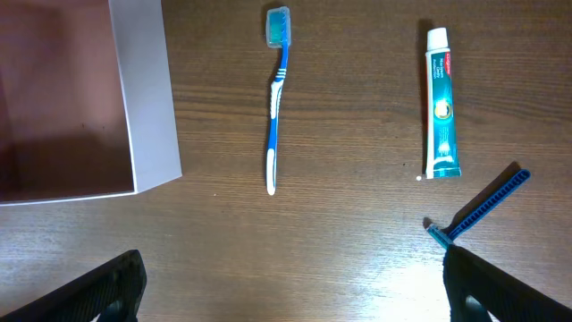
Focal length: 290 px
Prompt: Estimate the distance from the camera to point (281,185). Use centimeters. Format: JSON
Response: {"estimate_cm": 31.8}

Prompt: Let me know the depth of point (495,103). Use centimeters. Format: JSON
Response: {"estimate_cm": 29.7}

Prompt: Please report the distance between the lens and point (61,77). Use centimeters. Format: JSON
Response: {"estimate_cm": 31.8}

Prompt: From the camera, how far is point (329,41) (centimeters)? Format: JSON
Response: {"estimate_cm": 30.0}

